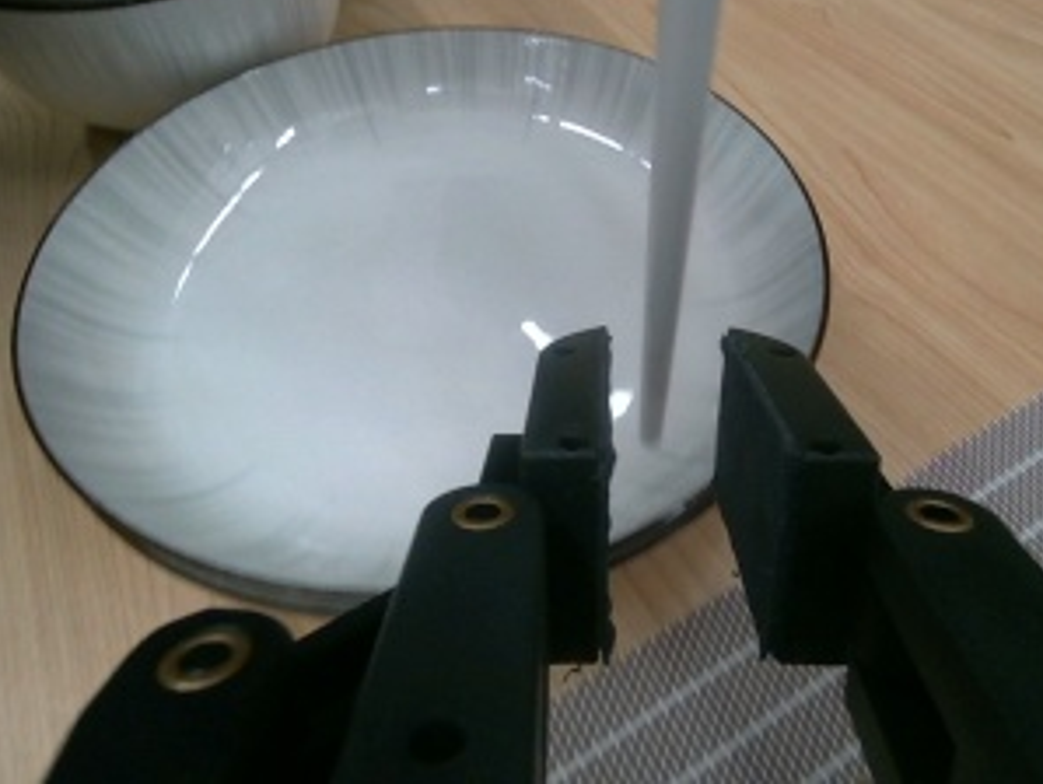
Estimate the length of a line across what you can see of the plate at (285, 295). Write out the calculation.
Real size ≈ 17.1 cm
Edges: (23, 389), (820, 231)
Size in pixels = √((820 − 23)² + (389 − 231)²) = 813 px
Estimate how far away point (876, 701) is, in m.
0.070
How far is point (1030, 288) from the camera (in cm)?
22.3
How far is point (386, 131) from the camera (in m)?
0.232
